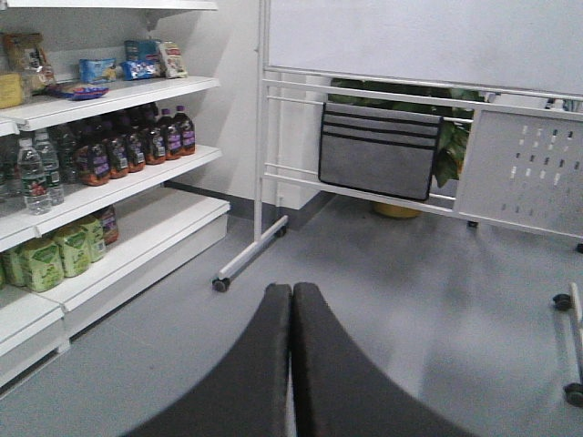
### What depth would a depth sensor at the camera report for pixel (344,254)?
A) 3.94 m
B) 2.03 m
B) 2.03 m

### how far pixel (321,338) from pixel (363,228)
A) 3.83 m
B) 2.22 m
B) 2.22 m

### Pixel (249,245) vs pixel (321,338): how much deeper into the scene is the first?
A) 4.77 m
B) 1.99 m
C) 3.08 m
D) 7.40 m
B) 1.99 m

